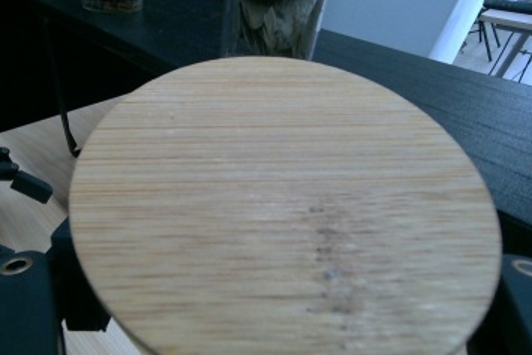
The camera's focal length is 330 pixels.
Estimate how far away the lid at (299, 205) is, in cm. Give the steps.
Physical span ≈ 8.8 cm
Opposite edges: (69, 205), (493, 205)
Span in pixels = 493 - 69 = 424 px
Distance = focal length * physical span / span in pixels = 330 * 8.8 / 424 = 6.8 cm
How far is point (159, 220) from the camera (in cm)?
6.5
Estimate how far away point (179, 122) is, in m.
0.081
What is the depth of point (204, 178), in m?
0.071
